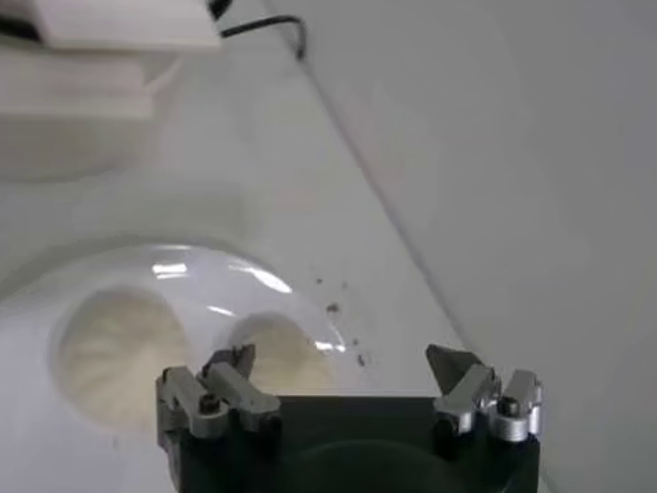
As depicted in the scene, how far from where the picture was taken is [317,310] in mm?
390

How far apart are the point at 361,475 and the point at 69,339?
22.7 centimetres

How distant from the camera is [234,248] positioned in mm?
376

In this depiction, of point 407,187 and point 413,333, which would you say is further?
point 407,187

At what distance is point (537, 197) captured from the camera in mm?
443

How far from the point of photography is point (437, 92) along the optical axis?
1.601 feet

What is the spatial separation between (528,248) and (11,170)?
1.489 ft

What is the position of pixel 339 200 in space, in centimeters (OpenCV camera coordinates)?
(1.1, -4.7, 46.3)

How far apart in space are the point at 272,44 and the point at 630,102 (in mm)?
346

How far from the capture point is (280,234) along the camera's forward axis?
1.337 feet

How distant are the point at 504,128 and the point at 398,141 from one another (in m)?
0.125

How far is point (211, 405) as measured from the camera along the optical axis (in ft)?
0.467

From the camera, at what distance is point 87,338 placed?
0.282 meters

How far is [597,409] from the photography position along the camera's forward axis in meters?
0.456

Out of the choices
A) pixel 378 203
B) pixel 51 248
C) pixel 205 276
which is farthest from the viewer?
pixel 378 203

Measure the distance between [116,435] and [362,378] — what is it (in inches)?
7.85

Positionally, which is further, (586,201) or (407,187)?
(407,187)

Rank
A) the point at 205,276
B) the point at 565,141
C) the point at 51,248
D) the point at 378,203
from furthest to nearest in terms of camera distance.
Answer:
the point at 378,203
the point at 565,141
the point at 205,276
the point at 51,248

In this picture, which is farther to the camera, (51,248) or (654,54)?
(654,54)

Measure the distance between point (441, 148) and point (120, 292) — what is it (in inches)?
14.19

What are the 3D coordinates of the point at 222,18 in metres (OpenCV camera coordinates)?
(-0.113, -0.242, 0.475)

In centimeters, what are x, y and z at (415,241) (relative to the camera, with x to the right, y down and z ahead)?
(9.7, -0.5, 50.5)

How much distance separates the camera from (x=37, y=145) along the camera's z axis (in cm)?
31.7
